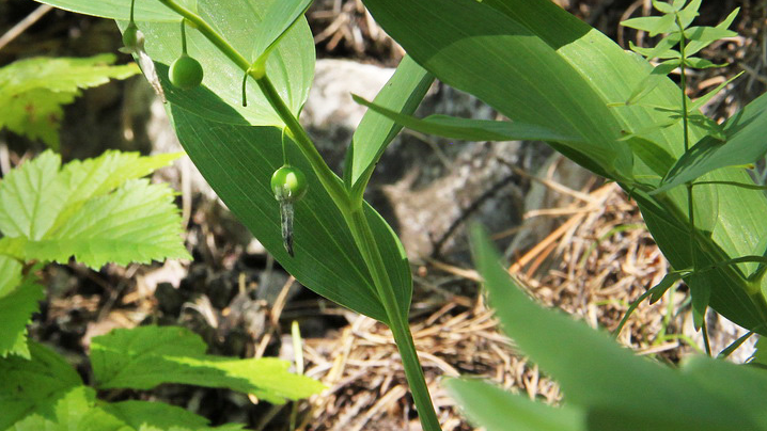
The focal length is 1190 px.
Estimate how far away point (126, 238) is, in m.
0.312
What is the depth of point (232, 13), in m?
0.245
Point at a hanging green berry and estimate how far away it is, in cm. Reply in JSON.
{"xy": [286, 198], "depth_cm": 22.5}
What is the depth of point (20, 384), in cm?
30.8
